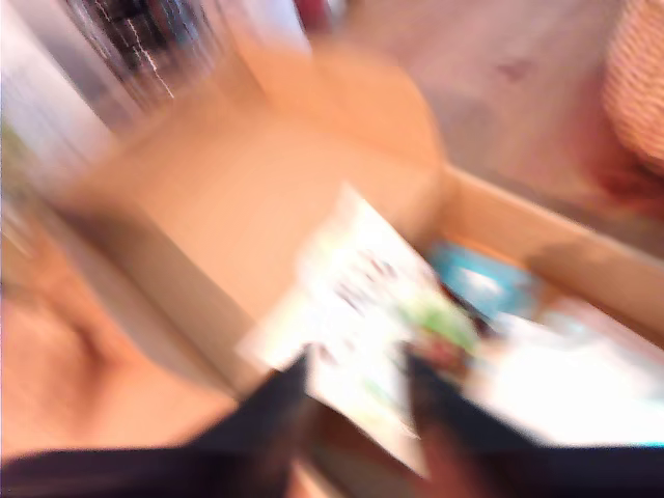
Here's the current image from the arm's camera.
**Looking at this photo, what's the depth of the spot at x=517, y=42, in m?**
Approx. 0.468 m.

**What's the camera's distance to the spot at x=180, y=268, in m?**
Approx. 0.348 m.

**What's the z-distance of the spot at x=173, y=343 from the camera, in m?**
Approx. 0.292 m.

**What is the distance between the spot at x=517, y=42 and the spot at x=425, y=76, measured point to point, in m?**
Approx. 0.095 m.

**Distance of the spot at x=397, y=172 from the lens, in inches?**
Approx. 12.9 in.

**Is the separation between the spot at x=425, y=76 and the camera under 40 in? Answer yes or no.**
Yes.

